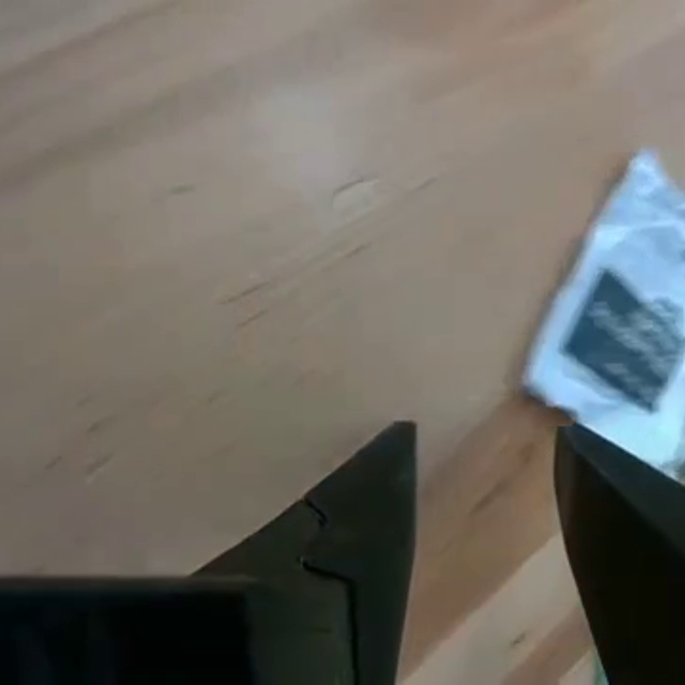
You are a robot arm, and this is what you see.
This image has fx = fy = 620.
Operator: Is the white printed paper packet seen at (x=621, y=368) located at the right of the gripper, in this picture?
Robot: Yes
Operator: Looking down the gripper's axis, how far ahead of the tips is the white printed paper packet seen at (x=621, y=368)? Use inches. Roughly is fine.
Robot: 1in ahead.
